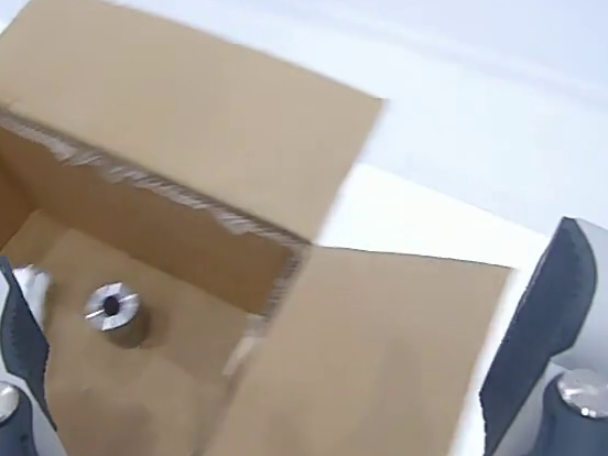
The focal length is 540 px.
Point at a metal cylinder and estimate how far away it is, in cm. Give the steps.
Location: (118, 313)
Edge pixels: (94, 293), (147, 336)
Span in pixels = sqrt((147 - 94)**2 + (336 - 293)**2) = 68 px
True span ~ 5.5 cm
Distance from the camera = focal length * true span / span in pixels = 540 * 5.5 / 68 = 43.7 cm
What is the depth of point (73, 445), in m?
0.394
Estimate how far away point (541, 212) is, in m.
1.232
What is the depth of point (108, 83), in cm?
37.3
